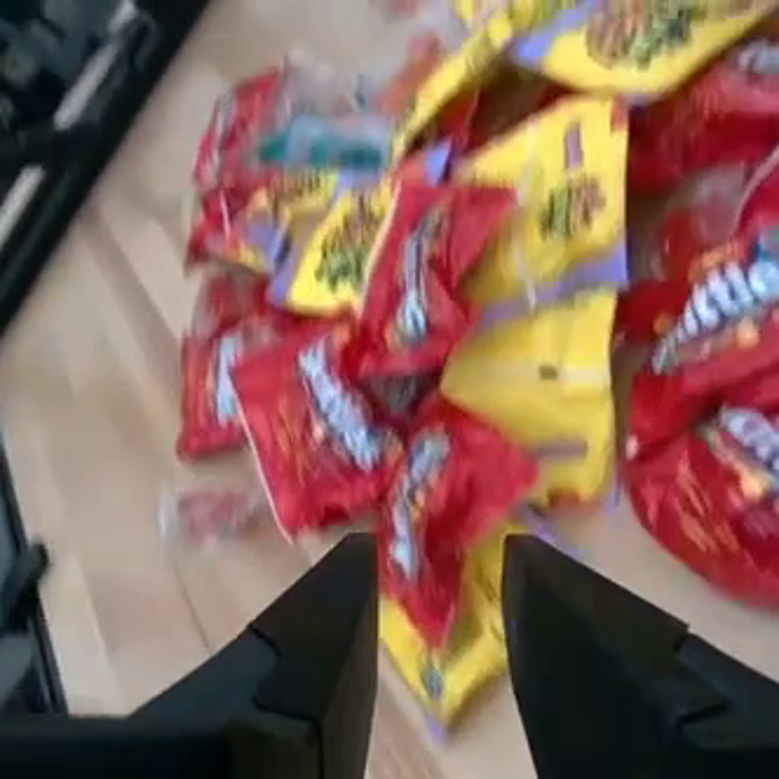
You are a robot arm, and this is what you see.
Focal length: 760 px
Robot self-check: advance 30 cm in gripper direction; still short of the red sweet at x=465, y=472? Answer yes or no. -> no
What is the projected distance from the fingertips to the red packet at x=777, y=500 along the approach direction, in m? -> Around 0.081 m forward.
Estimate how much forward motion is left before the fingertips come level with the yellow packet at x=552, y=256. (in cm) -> 15.7 cm more.
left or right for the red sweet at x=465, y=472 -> Right, as far as I can tell.
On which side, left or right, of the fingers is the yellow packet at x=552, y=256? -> It's right for the yellow packet at x=552, y=256.
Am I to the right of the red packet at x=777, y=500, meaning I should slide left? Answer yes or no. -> no
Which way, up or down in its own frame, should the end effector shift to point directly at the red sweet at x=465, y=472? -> You'd move down.
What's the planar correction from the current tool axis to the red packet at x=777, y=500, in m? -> Go 0.094 m right and 0.031 m down.
